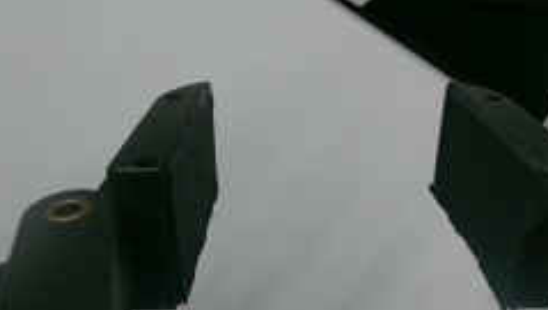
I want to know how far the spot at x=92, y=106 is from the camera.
211 millimeters
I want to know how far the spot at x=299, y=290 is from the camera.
178 millimeters
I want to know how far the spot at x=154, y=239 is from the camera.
83 millimeters
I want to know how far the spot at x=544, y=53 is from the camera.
244 millimeters
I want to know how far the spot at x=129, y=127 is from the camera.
208 millimeters
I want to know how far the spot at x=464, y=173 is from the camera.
97 millimeters
